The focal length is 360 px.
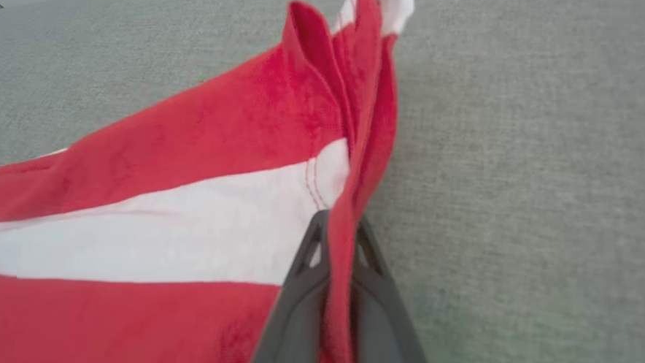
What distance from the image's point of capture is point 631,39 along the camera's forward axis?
4.87 inches

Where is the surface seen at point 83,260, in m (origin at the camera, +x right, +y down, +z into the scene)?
(-0.091, 0.030, 0.137)

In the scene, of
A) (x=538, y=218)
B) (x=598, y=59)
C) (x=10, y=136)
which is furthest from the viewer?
(x=10, y=136)

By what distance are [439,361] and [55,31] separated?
0.327 metres

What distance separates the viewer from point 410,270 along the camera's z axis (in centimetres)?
10.5

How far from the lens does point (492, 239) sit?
4.04 inches

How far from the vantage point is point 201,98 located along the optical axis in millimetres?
142

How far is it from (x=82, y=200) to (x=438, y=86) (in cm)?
15.1

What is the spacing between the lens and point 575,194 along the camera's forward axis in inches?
4.02

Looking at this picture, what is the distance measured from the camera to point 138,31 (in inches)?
8.96

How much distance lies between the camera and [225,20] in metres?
0.203

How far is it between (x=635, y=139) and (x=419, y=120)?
68 millimetres

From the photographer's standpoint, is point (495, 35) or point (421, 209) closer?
point (421, 209)

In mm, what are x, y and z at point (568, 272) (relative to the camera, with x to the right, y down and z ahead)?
(67, 25, 93)

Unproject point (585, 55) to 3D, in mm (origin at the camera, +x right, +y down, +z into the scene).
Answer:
(95, -46, 125)

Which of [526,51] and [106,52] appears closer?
[526,51]

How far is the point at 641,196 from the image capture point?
0.097m

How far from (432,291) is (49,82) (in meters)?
0.255

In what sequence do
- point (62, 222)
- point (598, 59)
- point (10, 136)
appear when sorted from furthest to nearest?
point (10, 136), point (62, 222), point (598, 59)

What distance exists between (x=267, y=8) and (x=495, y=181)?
0.504 feet

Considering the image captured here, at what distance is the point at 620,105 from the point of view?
0.367ft

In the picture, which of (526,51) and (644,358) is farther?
(526,51)

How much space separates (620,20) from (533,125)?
0.061m
